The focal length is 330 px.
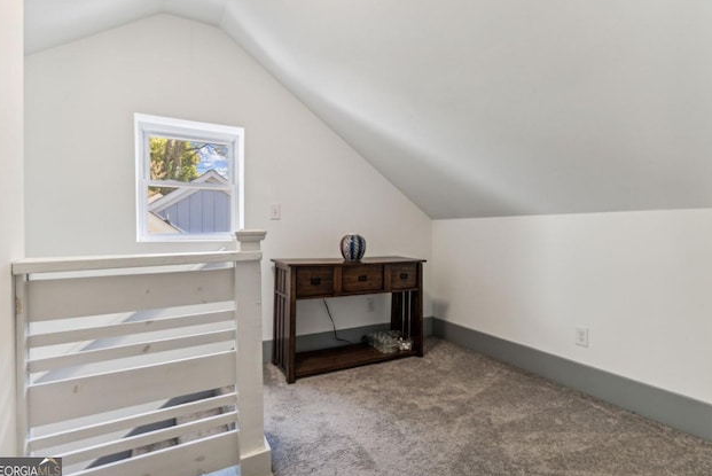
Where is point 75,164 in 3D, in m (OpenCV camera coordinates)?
(-1.62, -0.42, 1.90)

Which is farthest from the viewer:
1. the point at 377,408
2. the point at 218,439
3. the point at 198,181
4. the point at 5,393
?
the point at 198,181

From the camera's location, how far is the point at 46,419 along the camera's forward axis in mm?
1025

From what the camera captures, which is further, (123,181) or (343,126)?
(343,126)

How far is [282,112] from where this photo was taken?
2.50m

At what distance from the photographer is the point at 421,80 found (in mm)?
1681

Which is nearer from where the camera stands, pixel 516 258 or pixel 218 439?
pixel 218 439

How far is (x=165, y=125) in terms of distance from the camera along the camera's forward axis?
85.8 inches

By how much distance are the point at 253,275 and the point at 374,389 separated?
3.92ft

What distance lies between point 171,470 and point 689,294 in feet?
7.83

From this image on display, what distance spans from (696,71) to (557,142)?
1.79 feet

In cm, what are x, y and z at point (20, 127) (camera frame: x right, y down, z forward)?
(-103, -34, 101)

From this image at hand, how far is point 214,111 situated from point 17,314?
1710mm

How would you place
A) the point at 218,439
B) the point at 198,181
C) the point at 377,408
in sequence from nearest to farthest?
1. the point at 218,439
2. the point at 377,408
3. the point at 198,181

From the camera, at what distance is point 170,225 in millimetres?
2261

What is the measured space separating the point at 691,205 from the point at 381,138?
67.9 inches

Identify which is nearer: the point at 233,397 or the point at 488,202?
the point at 233,397

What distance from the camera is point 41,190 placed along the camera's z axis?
5.97ft

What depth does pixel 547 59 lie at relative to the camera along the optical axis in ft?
4.10

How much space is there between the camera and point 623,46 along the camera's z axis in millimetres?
1094

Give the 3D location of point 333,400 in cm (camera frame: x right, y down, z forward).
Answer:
(-13, 94, 190)

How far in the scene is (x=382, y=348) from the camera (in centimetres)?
258

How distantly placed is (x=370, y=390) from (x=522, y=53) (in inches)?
74.5
